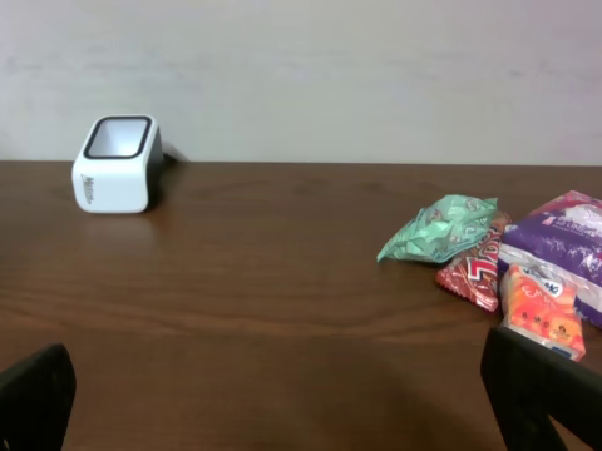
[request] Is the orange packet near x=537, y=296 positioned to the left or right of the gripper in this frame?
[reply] Right.
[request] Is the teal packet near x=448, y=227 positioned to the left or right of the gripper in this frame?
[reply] Right.
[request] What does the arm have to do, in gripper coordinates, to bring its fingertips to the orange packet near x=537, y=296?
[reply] Right by 20.1 cm, down by 10.4 cm, forward by 18.2 cm.
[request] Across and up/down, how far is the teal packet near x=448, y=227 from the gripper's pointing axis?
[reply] Right by 16.4 cm, down by 8.6 cm.
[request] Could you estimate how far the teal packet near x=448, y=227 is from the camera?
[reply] 37.1 cm.
